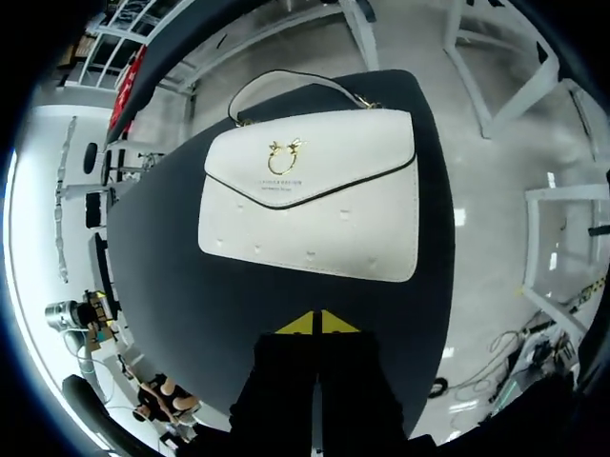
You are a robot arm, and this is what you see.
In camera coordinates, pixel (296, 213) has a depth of 14.7 centimeters.
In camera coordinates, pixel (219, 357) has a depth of 29.5 centimeters.
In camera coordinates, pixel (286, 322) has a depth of 23.2 centimeters.
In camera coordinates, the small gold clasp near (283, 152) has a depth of 14.2 centimeters.
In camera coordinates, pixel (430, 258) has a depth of 17.1 centimeters.
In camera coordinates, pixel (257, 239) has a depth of 16.0 centimeters.
